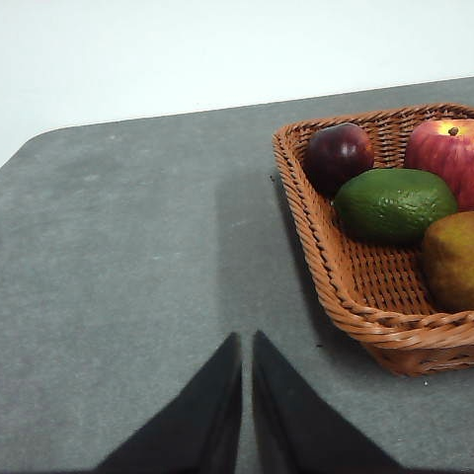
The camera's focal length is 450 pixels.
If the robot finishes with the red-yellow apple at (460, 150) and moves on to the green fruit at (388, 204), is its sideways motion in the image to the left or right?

Left

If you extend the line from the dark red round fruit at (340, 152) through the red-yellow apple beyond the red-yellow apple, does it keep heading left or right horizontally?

Right

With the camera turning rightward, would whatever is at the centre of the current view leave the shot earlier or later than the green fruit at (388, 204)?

Earlier

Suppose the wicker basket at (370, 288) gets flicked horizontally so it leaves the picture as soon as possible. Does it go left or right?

Right

